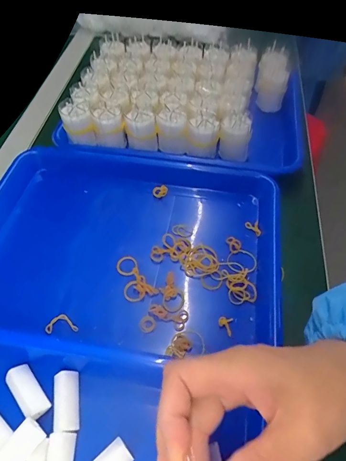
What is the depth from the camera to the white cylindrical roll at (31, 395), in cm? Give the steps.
Opposite edges: (12, 368), (41, 416)
Actual size parallel to the image plane ~ 4.7 cm
Size in pixels = sqrt((41 - 12)**2 + (416 - 368)**2) = 56 px
Focal length ~ 330 px
Depth = focal length * actual size / size in pixels = 330 * 4.7 / 56 = 27.7 cm
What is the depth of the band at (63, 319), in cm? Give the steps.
Opposite edges: (44, 330), (78, 327)
Actual size parallel to the image plane ~ 3.2 cm
Size in pixels = sqrt((78 - 44)**2 + (330 - 327)**2) = 34 px
Depth = focal length * actual size / size in pixels = 330 * 3.2 / 34 = 31.1 cm
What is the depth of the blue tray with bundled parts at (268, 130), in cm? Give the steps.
Opposite edges: (54, 145), (300, 91)
Actual size parallel to the image plane ~ 35.8 cm
Size in pixels = sqrt((300 - 54)**2 + (145 - 91)**2) = 252 px
Depth = focal length * actual size / size in pixels = 330 * 35.8 / 252 = 46.9 cm
